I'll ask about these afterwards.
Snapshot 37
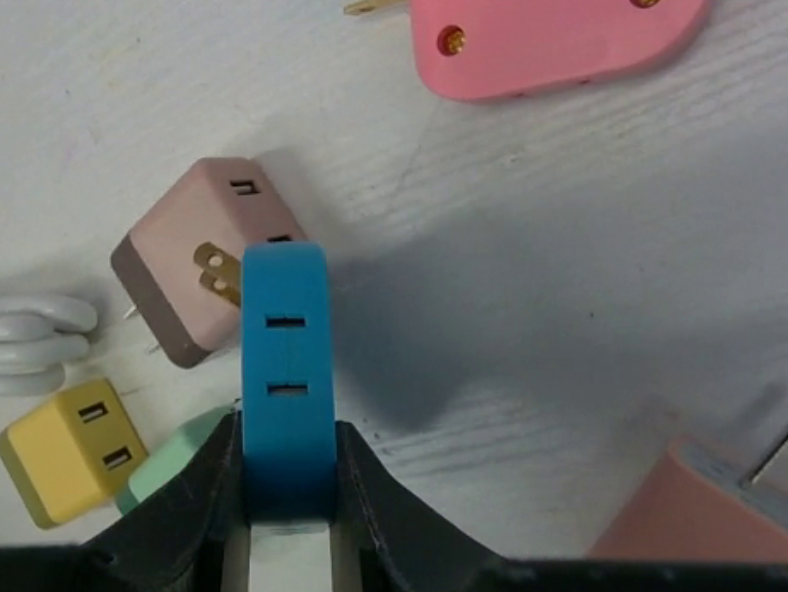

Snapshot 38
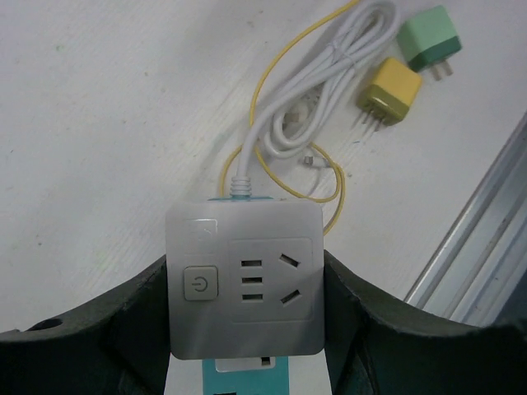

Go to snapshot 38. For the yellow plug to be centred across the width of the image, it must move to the left.
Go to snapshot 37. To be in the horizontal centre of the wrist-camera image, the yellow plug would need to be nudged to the right.
